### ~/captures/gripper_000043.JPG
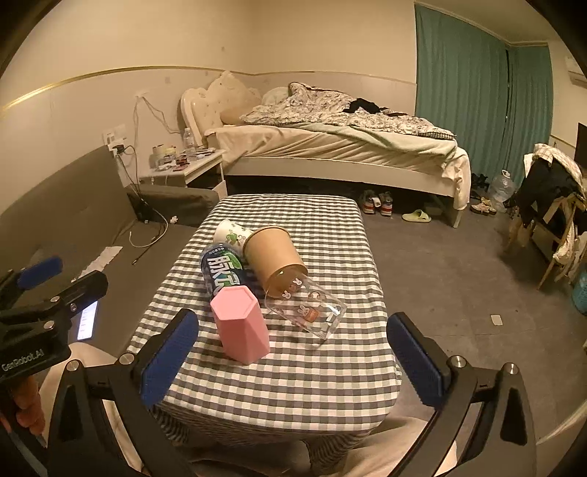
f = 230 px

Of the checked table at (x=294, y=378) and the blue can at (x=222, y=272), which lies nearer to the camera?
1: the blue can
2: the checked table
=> 2: the checked table
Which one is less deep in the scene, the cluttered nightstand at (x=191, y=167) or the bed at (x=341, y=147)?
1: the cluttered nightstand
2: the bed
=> 1: the cluttered nightstand
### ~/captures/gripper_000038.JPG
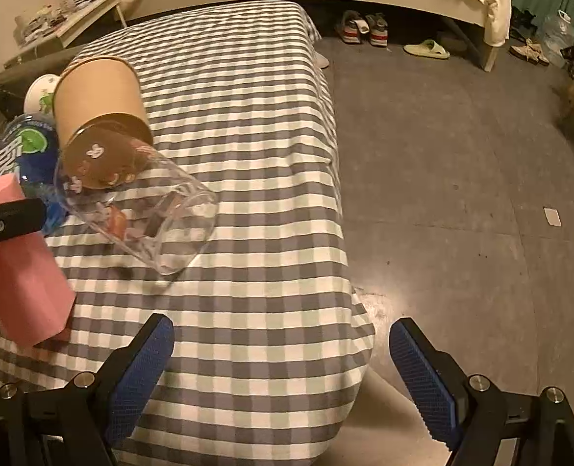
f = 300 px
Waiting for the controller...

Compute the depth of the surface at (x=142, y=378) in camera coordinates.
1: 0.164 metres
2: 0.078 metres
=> 2: 0.078 metres
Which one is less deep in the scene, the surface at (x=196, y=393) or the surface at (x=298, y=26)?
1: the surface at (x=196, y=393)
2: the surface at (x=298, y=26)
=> 1: the surface at (x=196, y=393)
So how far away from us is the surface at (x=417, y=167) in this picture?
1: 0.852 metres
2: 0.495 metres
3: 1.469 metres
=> 1: 0.852 metres
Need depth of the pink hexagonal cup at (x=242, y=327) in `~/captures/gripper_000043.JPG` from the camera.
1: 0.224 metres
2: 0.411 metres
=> 1: 0.224 metres
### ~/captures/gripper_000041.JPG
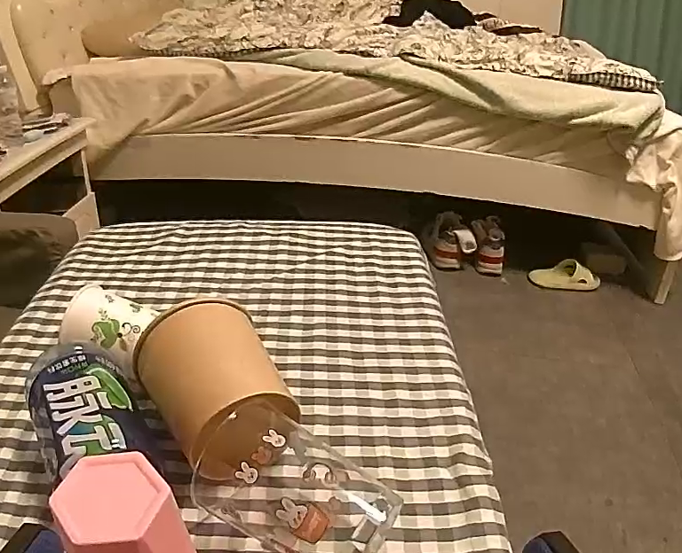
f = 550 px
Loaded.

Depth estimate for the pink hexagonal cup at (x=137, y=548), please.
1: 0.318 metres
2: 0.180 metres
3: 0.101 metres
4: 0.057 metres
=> 2: 0.180 metres
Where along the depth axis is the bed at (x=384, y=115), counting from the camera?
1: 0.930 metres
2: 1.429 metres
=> 2: 1.429 metres
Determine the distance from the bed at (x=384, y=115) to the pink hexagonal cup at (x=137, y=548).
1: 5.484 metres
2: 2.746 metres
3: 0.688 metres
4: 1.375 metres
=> 4: 1.375 metres
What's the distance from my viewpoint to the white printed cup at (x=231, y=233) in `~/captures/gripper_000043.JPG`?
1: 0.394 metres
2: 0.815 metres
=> 1: 0.394 metres
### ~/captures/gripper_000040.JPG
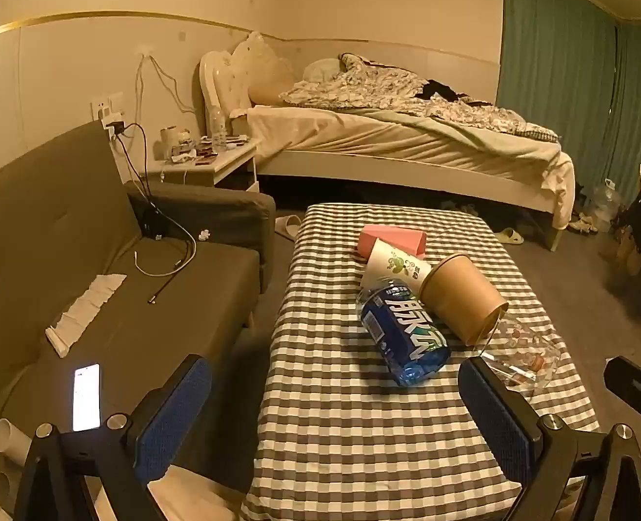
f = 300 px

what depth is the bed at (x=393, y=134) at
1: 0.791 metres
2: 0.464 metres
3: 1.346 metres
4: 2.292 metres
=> 3: 1.346 metres
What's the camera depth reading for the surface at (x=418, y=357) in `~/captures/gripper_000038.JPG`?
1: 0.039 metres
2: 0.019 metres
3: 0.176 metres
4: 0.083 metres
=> 4: 0.083 metres
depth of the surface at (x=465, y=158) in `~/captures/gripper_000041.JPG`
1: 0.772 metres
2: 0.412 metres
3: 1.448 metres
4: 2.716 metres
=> 3: 1.448 metres
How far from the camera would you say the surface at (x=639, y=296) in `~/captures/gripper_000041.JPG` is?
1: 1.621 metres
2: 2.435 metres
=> 1: 1.621 metres
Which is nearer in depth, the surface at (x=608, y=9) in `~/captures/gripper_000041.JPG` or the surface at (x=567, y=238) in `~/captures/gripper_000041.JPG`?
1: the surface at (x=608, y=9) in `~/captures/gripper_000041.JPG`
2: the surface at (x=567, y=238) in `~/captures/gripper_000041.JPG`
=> 2: the surface at (x=567, y=238) in `~/captures/gripper_000041.JPG`
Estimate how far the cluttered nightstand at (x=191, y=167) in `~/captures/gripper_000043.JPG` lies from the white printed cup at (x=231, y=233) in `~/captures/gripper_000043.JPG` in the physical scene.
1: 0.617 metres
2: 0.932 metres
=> 2: 0.932 metres
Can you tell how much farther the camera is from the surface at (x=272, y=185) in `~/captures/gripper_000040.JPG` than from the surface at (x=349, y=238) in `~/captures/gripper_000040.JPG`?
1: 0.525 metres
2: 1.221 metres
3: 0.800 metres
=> 2: 1.221 metres
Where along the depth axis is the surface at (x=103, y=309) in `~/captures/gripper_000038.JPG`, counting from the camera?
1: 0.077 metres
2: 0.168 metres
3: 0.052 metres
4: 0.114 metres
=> 2: 0.168 metres
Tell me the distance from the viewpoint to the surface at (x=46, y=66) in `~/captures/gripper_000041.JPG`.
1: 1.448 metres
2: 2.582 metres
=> 1: 1.448 metres
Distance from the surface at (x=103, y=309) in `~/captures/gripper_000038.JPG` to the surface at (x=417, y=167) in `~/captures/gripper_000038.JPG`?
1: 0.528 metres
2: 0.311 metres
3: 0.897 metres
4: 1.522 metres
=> 3: 0.897 metres
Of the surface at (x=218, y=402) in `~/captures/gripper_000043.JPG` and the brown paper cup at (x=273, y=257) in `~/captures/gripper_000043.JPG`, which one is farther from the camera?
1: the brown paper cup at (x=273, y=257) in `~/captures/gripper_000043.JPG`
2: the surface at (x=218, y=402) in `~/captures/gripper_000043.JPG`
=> 1: the brown paper cup at (x=273, y=257) in `~/captures/gripper_000043.JPG`
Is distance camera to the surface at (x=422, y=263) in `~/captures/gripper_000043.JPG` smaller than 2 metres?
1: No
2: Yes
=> 2: Yes
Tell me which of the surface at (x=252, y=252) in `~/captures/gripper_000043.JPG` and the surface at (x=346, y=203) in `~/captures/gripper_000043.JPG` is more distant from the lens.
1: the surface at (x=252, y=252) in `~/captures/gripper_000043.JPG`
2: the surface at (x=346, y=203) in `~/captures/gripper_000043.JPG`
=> 2: the surface at (x=346, y=203) in `~/captures/gripper_000043.JPG`
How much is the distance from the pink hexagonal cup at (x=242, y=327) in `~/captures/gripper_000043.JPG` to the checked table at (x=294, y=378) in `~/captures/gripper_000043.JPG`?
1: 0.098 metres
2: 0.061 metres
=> 1: 0.098 metres
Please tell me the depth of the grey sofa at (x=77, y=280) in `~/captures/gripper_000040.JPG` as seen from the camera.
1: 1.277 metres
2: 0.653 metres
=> 2: 0.653 metres
